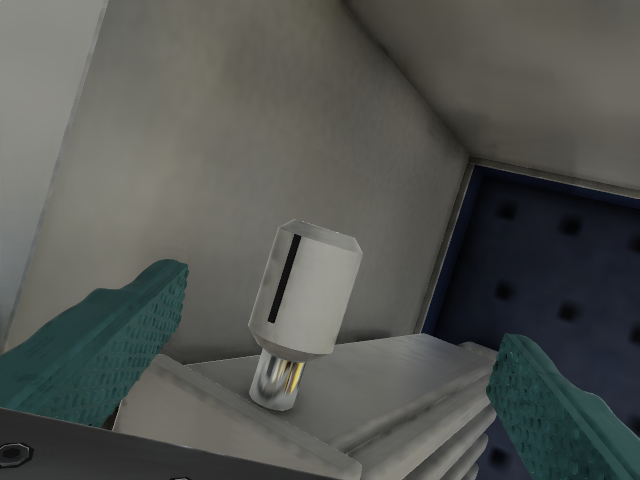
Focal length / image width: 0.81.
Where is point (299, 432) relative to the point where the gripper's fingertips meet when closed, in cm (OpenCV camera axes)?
(-1.5, 4.6, 2.7)

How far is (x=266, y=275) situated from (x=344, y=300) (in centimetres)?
3.7

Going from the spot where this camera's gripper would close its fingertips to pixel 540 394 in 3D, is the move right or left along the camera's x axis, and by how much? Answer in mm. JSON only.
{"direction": "right", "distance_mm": 55}

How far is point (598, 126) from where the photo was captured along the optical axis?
1.488ft

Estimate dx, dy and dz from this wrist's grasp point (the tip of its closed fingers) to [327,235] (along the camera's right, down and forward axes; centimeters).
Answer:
(-0.4, -3.3, 4.6)

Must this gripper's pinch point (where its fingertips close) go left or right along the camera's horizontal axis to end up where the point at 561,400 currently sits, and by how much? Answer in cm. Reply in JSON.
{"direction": "right", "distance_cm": 5.6}

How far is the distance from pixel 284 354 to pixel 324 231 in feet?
0.19

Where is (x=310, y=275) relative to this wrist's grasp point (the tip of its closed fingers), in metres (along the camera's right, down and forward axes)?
(-0.011, -0.016, 0.043)

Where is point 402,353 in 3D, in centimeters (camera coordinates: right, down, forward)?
(7.3, 10.0, 46.0)

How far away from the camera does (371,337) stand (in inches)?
23.65

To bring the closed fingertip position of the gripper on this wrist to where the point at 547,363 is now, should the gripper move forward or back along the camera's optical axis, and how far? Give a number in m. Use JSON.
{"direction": "back", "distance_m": 0.023}

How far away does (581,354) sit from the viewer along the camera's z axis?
0.70 meters

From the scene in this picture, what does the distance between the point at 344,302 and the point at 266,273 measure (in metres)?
0.04

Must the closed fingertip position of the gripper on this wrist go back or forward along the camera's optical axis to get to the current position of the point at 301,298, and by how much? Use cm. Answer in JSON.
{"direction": "forward", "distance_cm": 4.3}

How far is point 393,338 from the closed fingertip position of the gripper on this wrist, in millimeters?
351

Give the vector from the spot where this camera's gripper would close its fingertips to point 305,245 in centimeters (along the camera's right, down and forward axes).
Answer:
(-1.3, -2.9, 4.3)

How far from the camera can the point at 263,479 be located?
6.8 cm

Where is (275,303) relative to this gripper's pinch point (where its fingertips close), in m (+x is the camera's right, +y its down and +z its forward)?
(-0.026, -0.004, 0.045)

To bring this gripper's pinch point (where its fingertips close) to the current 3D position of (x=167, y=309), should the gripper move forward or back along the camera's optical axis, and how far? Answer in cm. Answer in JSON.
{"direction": "back", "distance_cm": 2.0}

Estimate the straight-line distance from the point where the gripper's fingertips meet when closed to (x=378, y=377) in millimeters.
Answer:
184
